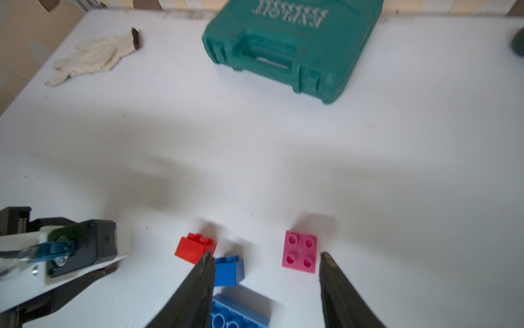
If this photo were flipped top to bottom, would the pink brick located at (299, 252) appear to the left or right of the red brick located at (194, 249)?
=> right
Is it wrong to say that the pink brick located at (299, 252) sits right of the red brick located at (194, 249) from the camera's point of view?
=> no
